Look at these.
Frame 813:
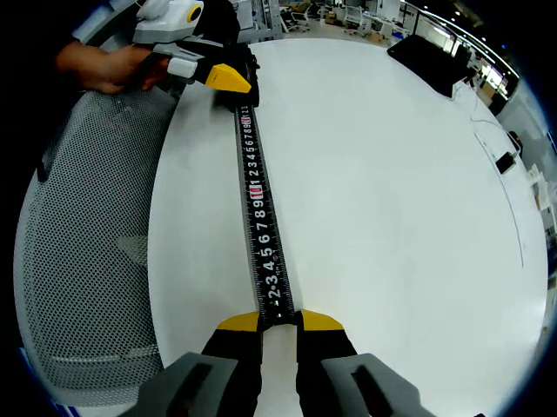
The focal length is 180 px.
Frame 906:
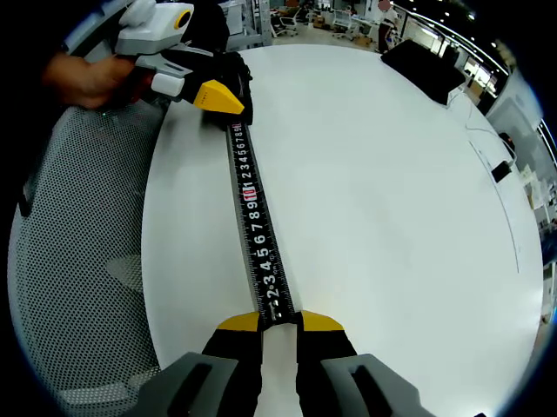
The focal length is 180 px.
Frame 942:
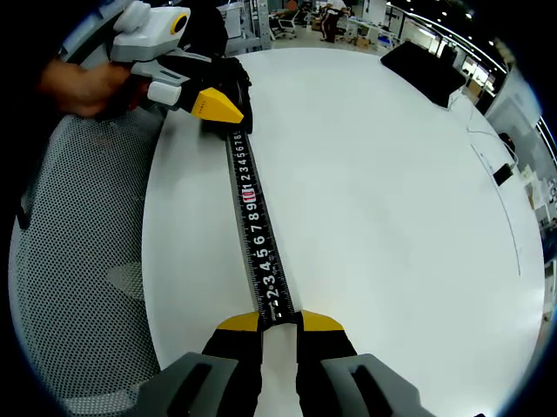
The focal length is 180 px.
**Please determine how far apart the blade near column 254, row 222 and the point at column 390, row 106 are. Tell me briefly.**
They're about 28.6 centimetres apart.

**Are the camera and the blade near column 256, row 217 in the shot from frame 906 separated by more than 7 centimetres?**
yes

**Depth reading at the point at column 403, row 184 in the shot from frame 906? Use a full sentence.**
The camera is 16.4 centimetres from the point at column 403, row 184 in the shot from frame 906.

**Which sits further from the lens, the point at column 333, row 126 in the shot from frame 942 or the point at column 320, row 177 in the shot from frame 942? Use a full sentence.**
The point at column 333, row 126 in the shot from frame 942 is farther.

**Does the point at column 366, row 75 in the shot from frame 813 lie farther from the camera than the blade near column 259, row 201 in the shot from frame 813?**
yes

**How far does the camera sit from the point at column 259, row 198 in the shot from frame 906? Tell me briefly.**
Somewhere near 14.0 centimetres.

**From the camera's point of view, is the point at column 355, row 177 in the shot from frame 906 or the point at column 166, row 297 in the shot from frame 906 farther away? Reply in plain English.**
The point at column 355, row 177 in the shot from frame 906, I'd say.

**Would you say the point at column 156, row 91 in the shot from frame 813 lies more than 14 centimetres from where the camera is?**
yes

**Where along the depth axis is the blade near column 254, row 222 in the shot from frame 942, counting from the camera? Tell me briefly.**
Roughly 13.3 centimetres from the viewpoint.

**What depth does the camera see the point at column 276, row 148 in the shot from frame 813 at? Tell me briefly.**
It's about 17.7 centimetres away.

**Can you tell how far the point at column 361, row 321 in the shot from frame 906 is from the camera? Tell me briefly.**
12.2 centimetres or so.

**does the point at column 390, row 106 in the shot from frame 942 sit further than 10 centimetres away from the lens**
yes

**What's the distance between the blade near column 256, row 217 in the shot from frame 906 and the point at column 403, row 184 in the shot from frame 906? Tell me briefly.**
That's roughly 15.8 centimetres.

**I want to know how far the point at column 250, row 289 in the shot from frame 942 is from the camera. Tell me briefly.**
That's 13.4 centimetres.

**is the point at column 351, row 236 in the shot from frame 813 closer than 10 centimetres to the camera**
no

